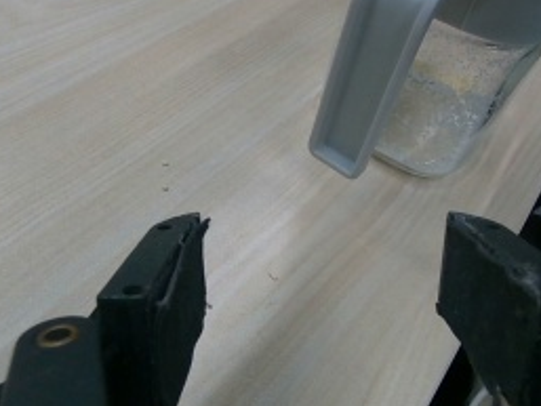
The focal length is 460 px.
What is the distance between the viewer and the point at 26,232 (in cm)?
16.0

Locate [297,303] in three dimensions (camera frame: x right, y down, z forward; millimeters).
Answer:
(10, 35, 156)

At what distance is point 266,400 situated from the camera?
0.445 ft

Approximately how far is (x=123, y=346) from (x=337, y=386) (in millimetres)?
91

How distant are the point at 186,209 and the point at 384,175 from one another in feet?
0.280

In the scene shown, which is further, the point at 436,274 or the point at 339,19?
the point at 339,19

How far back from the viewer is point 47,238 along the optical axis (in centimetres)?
15.9

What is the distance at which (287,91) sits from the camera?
223 millimetres

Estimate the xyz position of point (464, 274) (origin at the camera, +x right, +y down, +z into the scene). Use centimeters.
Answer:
(3.9, 1.4, 9.0)

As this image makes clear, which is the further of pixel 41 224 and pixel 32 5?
pixel 32 5

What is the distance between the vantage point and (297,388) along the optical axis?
139mm

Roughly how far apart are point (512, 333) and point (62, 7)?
0.830 ft

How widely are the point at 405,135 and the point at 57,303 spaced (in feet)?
0.459

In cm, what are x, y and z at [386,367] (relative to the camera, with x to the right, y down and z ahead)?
(3.8, 5.4, 14.6)

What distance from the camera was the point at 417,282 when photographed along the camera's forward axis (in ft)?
0.547

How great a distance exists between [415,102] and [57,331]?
0.475ft

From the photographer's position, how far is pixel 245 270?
0.161m

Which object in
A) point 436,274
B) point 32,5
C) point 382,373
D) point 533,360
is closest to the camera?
point 533,360

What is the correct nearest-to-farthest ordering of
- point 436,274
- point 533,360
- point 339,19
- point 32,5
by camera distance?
point 533,360 < point 436,274 < point 32,5 < point 339,19

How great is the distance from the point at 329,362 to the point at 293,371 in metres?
0.012

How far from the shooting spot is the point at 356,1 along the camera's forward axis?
12.9cm

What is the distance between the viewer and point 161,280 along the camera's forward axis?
0.075 meters
